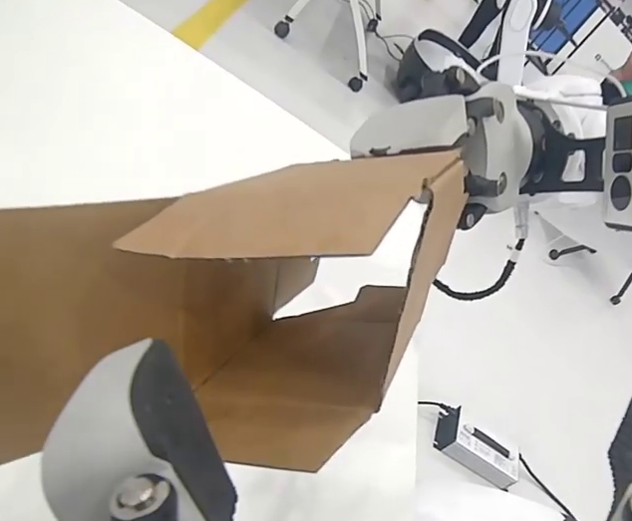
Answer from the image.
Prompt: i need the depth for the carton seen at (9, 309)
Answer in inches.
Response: The carton seen at (9, 309) is at a depth of 5.5 in.

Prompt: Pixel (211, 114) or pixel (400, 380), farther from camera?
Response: Comparing pixel (400, 380) and pixel (211, 114), the more distant object is pixel (211, 114).

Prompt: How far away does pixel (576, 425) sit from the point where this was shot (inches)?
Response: The depth of pixel (576, 425) is 67.3 in.

